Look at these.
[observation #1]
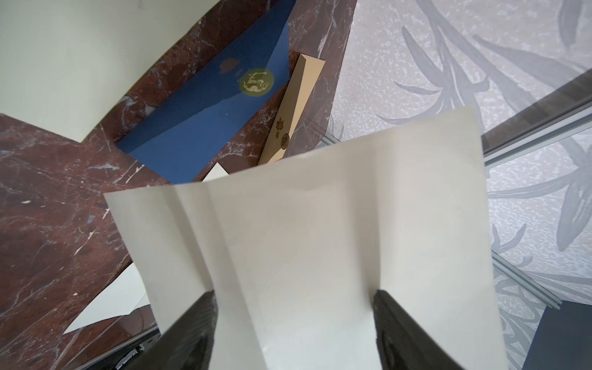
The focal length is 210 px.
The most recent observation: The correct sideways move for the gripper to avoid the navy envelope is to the right.
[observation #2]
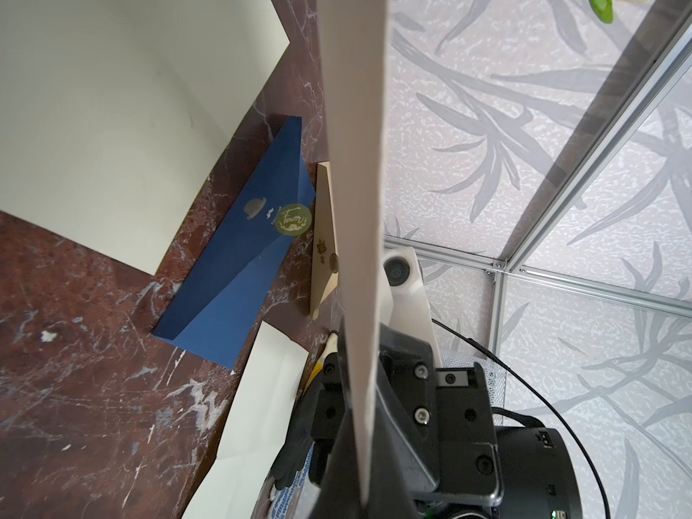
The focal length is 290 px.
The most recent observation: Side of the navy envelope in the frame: left.
